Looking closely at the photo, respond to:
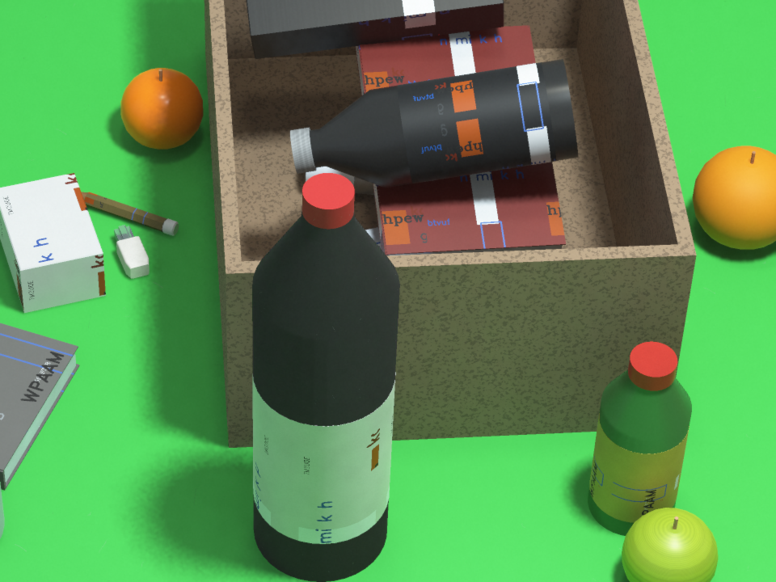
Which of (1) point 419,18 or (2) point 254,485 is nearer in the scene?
(2) point 254,485

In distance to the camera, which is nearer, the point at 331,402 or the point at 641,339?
the point at 331,402

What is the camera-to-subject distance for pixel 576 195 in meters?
1.977

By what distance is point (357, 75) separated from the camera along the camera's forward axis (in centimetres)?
205.9

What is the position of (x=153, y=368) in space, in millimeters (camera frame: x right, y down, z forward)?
(-163, 53, 1849)

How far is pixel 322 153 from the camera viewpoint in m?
1.810

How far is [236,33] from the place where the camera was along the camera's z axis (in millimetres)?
2049

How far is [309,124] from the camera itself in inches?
79.52

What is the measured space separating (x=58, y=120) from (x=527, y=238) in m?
0.403

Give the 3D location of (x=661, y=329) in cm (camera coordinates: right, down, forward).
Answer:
(18.0, 2.5, 175.2)

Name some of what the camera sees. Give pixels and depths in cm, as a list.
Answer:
- pencil (131, 213): 193.9 cm

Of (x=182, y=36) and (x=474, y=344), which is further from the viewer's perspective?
(x=182, y=36)

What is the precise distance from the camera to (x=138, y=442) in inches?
70.97

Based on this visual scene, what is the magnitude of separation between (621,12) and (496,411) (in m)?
0.305

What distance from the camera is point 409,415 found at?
1.793 meters

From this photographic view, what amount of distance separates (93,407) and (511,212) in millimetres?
316

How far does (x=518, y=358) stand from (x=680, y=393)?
121mm

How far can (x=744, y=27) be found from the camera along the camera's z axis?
2.118 m
